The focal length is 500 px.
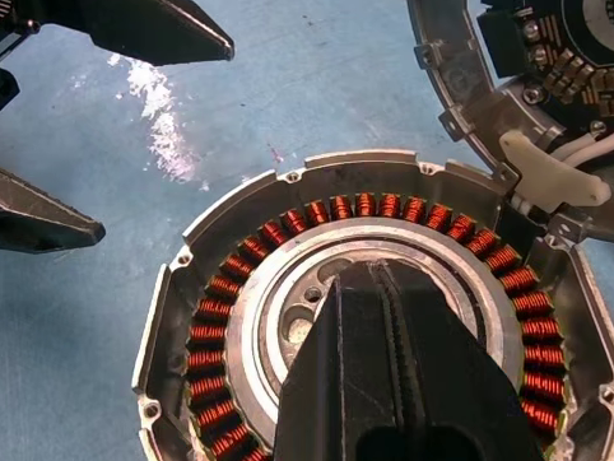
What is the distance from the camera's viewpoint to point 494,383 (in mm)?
66

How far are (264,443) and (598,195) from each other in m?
0.08

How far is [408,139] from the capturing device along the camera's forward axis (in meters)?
0.18

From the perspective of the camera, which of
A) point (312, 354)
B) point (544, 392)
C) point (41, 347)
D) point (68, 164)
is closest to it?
point (312, 354)

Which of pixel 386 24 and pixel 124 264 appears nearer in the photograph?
pixel 124 264

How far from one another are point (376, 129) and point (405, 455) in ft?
0.47

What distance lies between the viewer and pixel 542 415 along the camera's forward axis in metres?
0.09

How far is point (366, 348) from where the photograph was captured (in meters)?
0.07

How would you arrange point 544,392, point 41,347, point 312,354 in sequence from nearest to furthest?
1. point 312,354
2. point 544,392
3. point 41,347

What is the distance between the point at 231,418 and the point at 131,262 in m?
0.08

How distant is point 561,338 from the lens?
0.337 feet

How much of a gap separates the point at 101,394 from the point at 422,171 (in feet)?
0.34

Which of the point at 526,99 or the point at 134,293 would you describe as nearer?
the point at 526,99

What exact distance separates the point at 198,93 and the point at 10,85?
0.234ft

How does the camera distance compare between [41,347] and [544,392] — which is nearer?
[544,392]

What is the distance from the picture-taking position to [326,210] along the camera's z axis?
0.423ft

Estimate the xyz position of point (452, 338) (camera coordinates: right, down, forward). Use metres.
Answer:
(0.021, 0.016, 0.073)

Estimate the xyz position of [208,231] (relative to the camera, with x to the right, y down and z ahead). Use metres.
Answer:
(-0.023, 0.000, 0.120)

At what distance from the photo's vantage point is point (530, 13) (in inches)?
3.67

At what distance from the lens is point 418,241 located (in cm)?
11.7

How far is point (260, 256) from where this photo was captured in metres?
0.12

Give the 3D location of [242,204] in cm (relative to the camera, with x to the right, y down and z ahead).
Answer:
(-1.6, -0.6, 12.4)

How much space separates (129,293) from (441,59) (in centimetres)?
11.3
